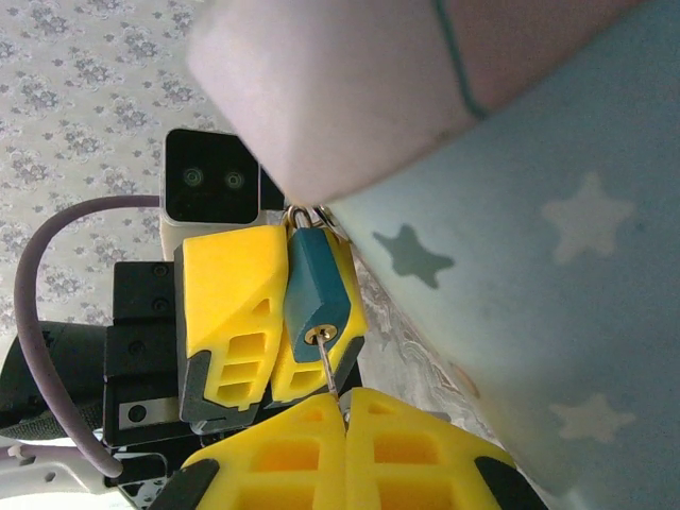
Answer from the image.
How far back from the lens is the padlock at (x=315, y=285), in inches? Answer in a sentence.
Along the camera's viewing axis, the padlock at (x=315, y=285) is 3.8 in out.
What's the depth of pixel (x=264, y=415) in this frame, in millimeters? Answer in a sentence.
The camera is separated from pixel (x=264, y=415) by 153 mm.
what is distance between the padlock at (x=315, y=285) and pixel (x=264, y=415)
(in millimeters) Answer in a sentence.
The estimated distance from pixel (x=264, y=415) to the padlock at (x=315, y=285) is 81 mm.
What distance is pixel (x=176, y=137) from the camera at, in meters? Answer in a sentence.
Relative to the camera, pixel (x=176, y=137) sits at a depth of 0.180 m.
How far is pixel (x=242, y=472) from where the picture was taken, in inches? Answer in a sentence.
The distance between the lens and pixel (x=242, y=472) is 2.4 in.
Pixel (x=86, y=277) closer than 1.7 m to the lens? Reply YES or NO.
YES
